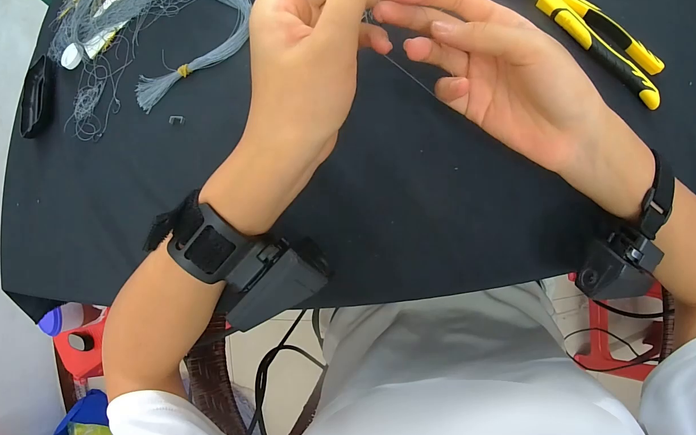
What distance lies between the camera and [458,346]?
0.968 ft

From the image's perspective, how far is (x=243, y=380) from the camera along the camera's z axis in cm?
96.3

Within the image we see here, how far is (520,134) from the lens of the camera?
0.552ft

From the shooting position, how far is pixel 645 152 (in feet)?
0.477

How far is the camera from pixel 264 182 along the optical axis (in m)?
0.156

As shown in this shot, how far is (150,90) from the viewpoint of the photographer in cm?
26.2

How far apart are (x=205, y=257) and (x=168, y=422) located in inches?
4.86

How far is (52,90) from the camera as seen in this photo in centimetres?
28.3

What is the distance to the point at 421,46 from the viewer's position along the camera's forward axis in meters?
0.149

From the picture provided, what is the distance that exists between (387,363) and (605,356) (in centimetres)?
83.3

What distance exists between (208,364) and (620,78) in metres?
0.455

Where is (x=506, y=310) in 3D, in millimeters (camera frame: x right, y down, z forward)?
(177, 106, 353)

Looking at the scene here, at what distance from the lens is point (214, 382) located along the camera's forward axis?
0.288 m

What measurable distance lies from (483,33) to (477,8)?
1.29 inches

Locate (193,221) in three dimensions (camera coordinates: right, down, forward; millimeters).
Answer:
(-77, 3, 161)

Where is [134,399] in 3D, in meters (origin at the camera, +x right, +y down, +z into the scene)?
(-0.142, 0.127, 0.179)
